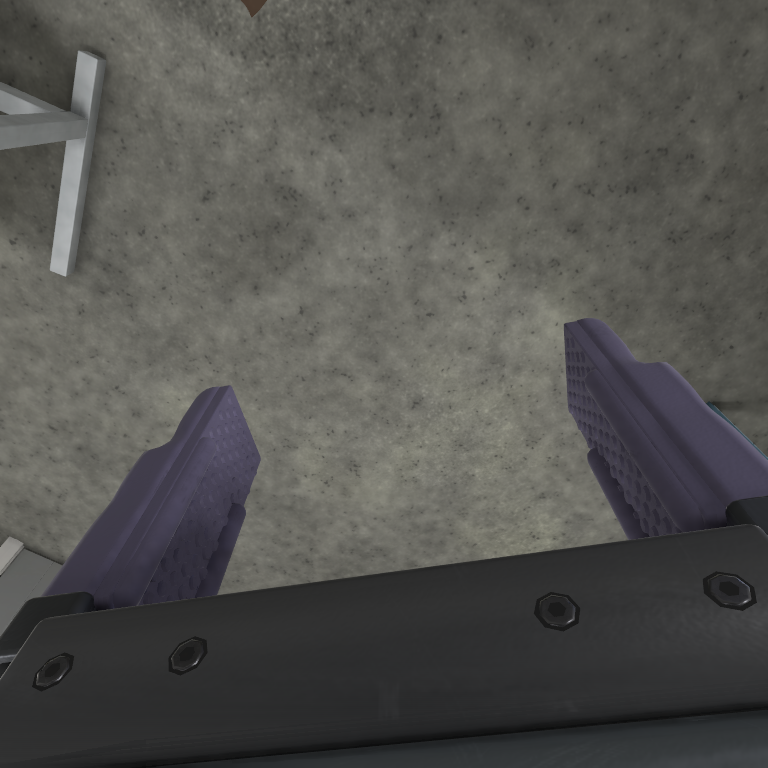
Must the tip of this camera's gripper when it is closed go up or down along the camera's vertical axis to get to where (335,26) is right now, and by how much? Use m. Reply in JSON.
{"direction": "up", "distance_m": 0.729}

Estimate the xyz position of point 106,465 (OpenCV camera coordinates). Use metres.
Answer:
(-0.863, 0.253, 1.618)

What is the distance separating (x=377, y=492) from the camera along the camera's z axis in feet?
5.416

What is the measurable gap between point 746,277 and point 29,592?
7.562 ft

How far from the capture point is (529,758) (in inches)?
1.77

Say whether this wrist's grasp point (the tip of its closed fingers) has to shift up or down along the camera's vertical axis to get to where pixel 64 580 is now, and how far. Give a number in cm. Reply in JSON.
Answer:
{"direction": "down", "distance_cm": 3.1}

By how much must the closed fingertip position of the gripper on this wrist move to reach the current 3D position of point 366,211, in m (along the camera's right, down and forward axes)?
(-0.046, -0.412, 1.079)

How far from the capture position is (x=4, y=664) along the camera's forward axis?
0.080m

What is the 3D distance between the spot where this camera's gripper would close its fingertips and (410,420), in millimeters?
1369

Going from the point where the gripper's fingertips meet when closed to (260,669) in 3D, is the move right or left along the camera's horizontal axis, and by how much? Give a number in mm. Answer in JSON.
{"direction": "left", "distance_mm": 19}

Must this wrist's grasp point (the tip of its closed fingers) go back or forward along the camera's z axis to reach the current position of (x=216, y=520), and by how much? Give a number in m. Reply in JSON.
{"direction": "back", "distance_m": 0.024}

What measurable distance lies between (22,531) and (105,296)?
0.977m

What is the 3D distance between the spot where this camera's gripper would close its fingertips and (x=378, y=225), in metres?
1.159

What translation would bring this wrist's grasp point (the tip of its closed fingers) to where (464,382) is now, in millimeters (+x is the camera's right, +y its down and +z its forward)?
(220, -8, 1298)

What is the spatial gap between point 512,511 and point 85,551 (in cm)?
169.2

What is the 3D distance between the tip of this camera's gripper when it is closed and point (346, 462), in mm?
1466

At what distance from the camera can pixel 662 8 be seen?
1032 millimetres

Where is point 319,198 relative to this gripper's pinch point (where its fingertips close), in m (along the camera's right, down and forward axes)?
(-0.156, -0.438, 1.067)

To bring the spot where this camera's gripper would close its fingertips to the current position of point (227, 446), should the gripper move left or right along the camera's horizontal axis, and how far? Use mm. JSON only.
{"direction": "left", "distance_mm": 47}

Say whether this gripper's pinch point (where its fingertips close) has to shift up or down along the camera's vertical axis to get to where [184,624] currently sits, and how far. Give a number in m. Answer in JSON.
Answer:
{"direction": "down", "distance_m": 0.027}
